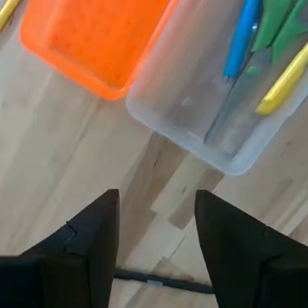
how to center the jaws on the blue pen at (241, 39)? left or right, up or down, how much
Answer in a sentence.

The in-plane displacement between the gripper axis and the blue pen at (241, 39) amounts to 8.7 centimeters to the right and 7.1 centimeters up.

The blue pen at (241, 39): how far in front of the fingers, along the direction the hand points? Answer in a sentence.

Along the tool axis, the blue pen at (241, 39) sits beyond the tool tip by 18.2 centimeters.

